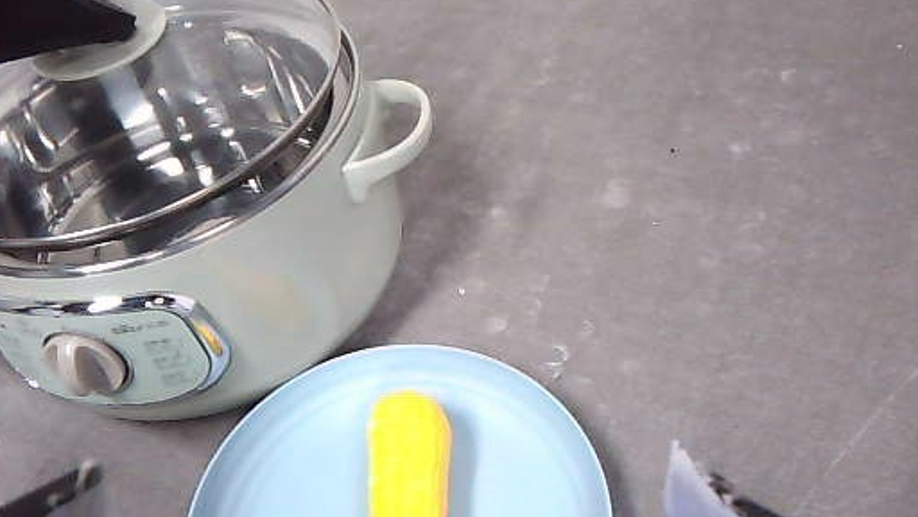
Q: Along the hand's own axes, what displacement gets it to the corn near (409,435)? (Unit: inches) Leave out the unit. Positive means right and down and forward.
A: [+0.3, +4.4, +8.8]
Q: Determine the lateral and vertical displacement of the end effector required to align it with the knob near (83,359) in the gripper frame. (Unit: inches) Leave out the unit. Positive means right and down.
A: [-5.7, +3.0]
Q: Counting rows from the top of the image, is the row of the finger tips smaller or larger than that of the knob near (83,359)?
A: larger
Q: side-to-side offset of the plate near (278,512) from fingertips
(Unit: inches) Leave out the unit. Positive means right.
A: -2.3
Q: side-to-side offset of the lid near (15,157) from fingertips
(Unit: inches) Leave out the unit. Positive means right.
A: -8.6
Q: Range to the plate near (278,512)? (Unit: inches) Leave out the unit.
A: 16.0
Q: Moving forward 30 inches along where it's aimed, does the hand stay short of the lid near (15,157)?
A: no
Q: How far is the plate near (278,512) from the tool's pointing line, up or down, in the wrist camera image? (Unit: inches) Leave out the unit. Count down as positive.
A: +6.3
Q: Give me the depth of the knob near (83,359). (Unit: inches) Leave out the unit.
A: 14.8
